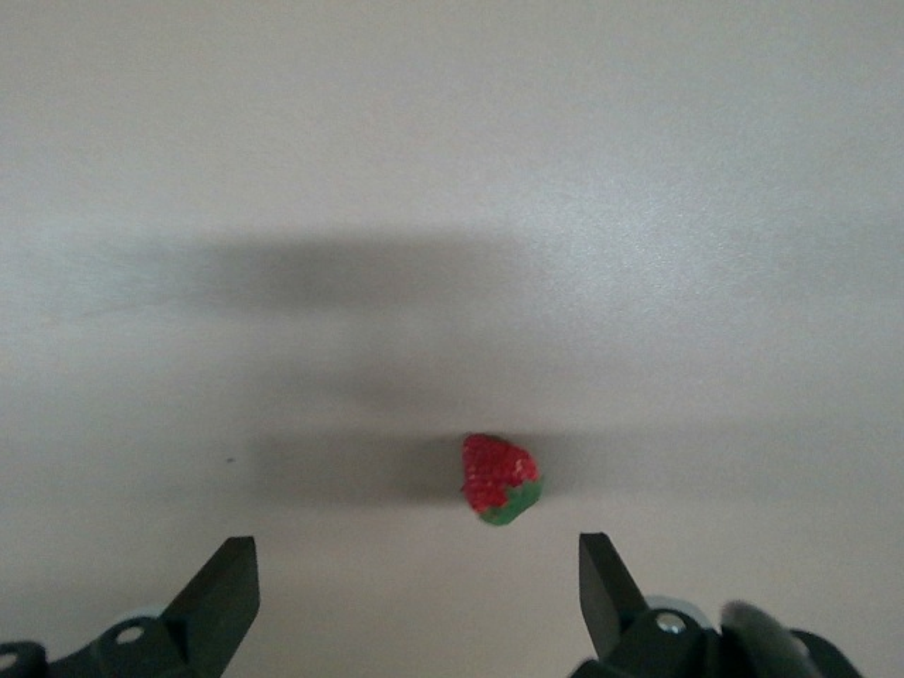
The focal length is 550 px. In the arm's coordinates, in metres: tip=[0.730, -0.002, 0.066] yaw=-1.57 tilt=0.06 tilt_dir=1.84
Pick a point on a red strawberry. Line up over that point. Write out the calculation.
Red strawberry: at (503, 480)
Where the gripper would land: (438, 458)
Gap right in the image ≈ 0.027 m
Gap up in the image ≈ 0.000 m
Image right, in the arm's axes = (cos(yaw), sin(yaw)) = (cos(-1.57), sin(-1.57)) = (0.001, -1.000)
Image up, in the arm's axes = (-sin(yaw), cos(yaw)) = (1.000, 0.001)
Move = gap right × image right + gap up × image up = 0.027 × (0.001, -1.000) + 0.000 × (1.000, 0.001) = (0.000, -0.027) m
Goal = tip + move = (0.730, -0.002) + (0.000, -0.027) = (0.730, -0.029) m
Length of the move = √(0.000² + (-0.027)²) = 0.027 m
Lined up already (within 0.02 m)? 0.027 ≥ 0.02, so no
